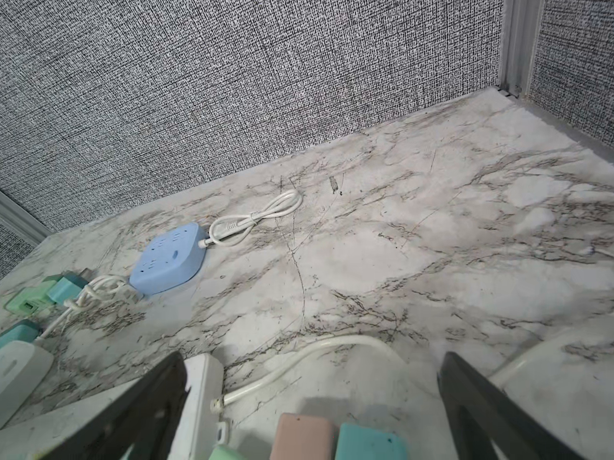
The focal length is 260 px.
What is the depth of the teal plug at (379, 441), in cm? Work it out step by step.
Physical size ≈ 4.1 cm
Edges: (337, 441), (403, 441)
Apparent size = 403 - 337 = 66 px
Depth = focal length * physical size / apparent size = 260 * 4.1 / 66 = 16.2 cm
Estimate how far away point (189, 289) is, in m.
0.35
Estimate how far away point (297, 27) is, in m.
0.41
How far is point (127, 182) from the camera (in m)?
0.61
